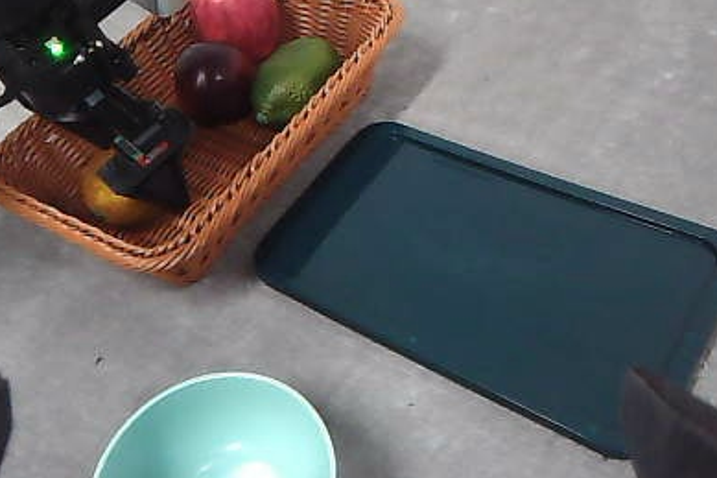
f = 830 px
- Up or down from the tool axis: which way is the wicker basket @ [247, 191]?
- Down.
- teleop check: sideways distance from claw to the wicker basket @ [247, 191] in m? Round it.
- Left by 0.04 m.
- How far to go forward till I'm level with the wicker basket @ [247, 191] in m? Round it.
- About 0.38 m.
